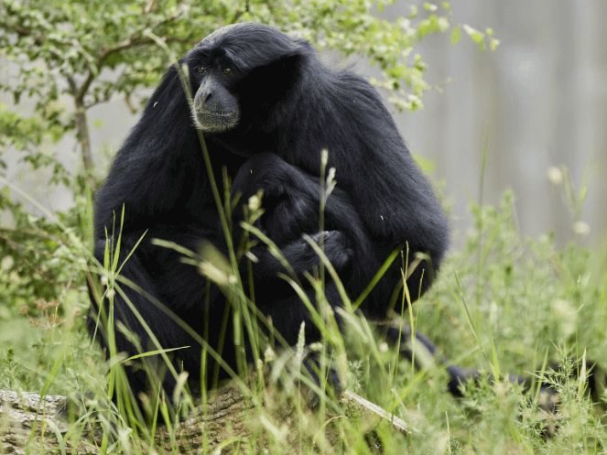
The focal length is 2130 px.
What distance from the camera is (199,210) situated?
330 inches

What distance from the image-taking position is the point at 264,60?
7.93 metres

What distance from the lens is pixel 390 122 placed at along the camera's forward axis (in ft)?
27.3

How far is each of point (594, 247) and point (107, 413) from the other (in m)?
8.03

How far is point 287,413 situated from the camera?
22.5ft

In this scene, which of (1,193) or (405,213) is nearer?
(405,213)

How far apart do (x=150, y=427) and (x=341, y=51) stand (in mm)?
2930

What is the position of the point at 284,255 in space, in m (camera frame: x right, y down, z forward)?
(-0.07, 0.10, 7.47)

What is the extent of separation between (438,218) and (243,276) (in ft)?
2.68

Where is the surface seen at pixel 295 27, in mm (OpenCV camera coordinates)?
(-36, -873, 9327)

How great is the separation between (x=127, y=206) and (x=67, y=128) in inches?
80.4

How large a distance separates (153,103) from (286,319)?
125 cm

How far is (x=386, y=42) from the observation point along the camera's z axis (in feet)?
31.6

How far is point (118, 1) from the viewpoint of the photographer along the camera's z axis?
9987mm

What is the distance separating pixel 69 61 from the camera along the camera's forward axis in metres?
9.19

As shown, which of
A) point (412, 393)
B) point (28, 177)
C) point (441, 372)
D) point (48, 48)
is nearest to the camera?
point (441, 372)

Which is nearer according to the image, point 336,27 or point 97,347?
point 97,347

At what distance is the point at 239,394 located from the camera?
283 inches

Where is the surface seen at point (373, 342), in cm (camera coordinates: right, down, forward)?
(17, 28, 517)

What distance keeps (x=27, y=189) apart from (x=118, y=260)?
15.4ft

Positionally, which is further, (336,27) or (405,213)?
(336,27)

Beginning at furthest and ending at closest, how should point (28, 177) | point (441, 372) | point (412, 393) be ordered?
point (28, 177)
point (412, 393)
point (441, 372)

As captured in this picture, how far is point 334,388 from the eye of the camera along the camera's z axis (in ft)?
24.3
